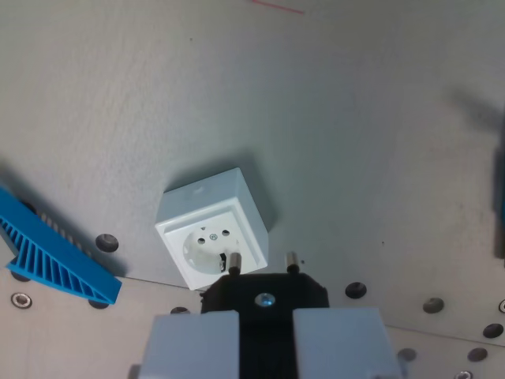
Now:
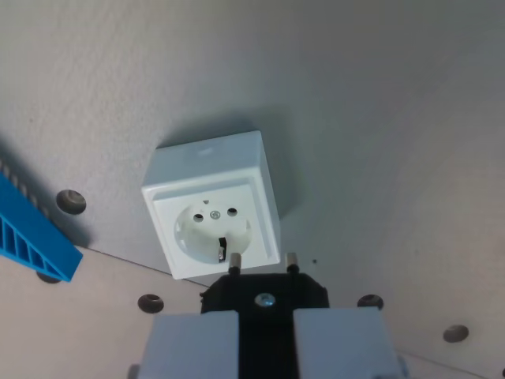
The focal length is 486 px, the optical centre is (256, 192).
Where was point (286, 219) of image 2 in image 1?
[273, 231]
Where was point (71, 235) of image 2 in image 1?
[111, 269]
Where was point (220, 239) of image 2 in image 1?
[221, 255]
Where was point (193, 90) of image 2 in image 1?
[184, 146]
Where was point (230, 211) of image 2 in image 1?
[224, 232]
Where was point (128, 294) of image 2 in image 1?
[161, 308]
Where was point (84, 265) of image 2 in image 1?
[124, 290]
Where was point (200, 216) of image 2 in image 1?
[203, 239]
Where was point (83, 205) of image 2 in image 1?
[116, 244]
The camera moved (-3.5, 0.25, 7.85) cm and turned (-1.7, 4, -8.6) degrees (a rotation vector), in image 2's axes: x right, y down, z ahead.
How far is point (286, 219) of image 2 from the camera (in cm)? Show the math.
Match in image 1: (273, 231)
Lens distortion: small
With the camera's turn undone = (273, 231) rotated by (1.7, -4, 8.6) degrees = (234, 216)
Shift in x = 234 - 286 = -52 px
Pixels from centre = 234 - 256 = -22 px
Depth = (focal length * move right - pixels from centre * move ahead) / shift = (486 * (-3.5) - (-22) * 7.85) / (-52) = (-1701 - (-172.7)) / (-52) = -1528.3 / (-52) = 29.4 cm
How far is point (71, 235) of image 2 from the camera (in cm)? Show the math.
Match in image 1: (111, 269)
Lens distortion: small
With the camera's turn undone = (111, 269) rotated by (1.7, -4, 8.6) degrees = (65, 230)
Shift in x = 65 - 71 = -6 px, too small to triangulate
Estimated depth ~ 30.9 cm
